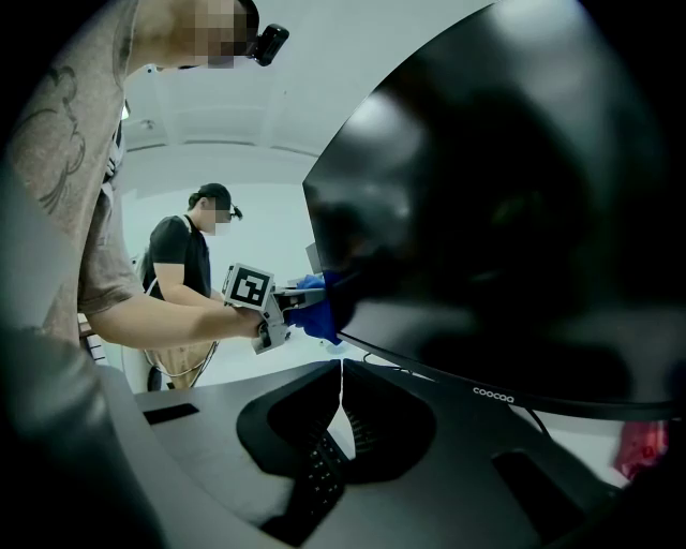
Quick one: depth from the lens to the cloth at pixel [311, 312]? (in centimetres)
33.8 centimetres
